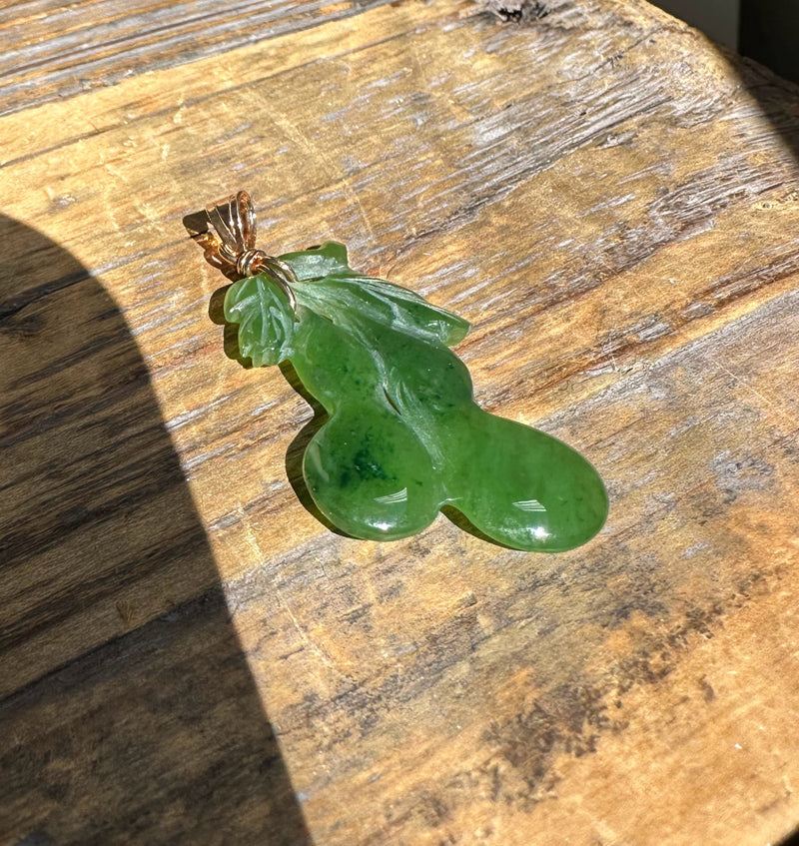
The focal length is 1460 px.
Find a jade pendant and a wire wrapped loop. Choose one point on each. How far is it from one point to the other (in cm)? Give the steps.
Jade pendant: pixel (403, 410), depth ≈ 11.6 cm
Wire wrapped loop: pixel (237, 243), depth ≈ 12.2 cm
Offset in the image plane ≈ 2.0 cm
Depth offset = 12.2 - 11.6 = 0.6 cm
Straight-line distance = √(offset in the image plane² + depth offset²) = √(2.0² + 0.6²) = 2.1 cm
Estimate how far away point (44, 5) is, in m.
0.141
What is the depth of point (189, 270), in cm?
12.5
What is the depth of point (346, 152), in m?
0.133
